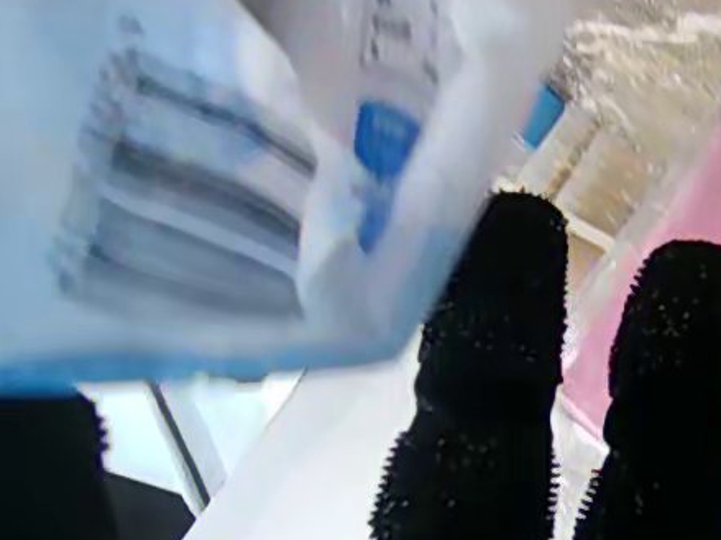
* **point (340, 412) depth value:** 120.1 centimetres
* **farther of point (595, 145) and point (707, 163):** point (595, 145)
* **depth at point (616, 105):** 34.0 centimetres
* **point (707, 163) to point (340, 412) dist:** 99.8 centimetres
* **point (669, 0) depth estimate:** 22.6 centimetres
